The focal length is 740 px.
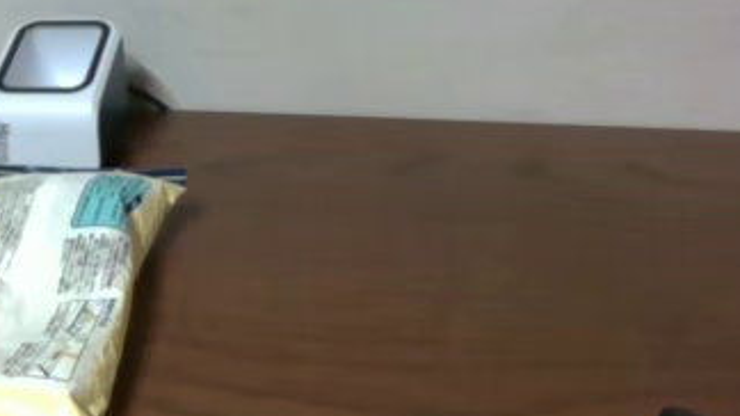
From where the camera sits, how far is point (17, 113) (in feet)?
1.515

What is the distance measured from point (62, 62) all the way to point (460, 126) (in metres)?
0.303

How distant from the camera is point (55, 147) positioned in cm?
47.3

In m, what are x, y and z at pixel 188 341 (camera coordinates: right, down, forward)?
(-0.091, 0.067, 0.360)

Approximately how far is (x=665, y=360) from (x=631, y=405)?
0.040m

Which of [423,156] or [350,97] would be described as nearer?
[423,156]

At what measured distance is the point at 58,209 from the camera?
380 millimetres

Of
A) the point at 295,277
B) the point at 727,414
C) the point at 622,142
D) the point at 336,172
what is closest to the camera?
the point at 727,414

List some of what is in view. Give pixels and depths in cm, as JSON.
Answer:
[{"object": "snack bag", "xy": [21, 325], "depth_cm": 31.4}]

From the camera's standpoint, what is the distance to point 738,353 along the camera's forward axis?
0.377m

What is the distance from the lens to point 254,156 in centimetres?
54.1

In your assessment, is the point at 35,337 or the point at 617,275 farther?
the point at 617,275

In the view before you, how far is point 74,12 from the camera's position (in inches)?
22.45

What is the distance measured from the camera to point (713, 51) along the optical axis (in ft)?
1.883

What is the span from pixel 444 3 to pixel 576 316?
0.269m

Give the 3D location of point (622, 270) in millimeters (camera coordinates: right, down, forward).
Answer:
(136, 35, 434)

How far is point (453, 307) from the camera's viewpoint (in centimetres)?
39.6

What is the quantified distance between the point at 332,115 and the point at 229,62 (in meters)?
0.093
